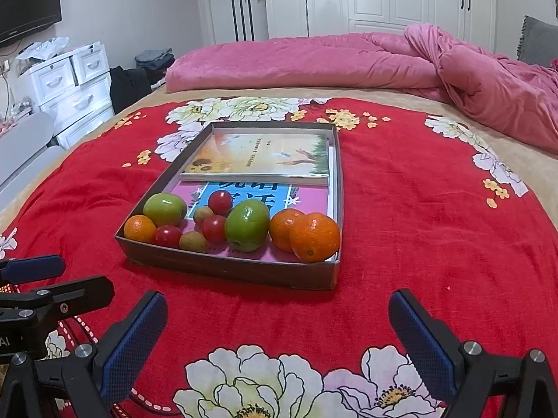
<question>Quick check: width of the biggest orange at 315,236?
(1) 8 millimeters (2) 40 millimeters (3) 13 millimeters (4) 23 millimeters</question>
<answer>(2)</answer>
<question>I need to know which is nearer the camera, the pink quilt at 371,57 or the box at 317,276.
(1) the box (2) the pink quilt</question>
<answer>(1)</answer>
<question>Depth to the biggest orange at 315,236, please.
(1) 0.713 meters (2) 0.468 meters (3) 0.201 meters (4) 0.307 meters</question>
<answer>(3)</answer>
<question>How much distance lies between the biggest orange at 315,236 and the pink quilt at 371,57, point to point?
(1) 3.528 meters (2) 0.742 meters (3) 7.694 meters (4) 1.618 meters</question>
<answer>(2)</answer>
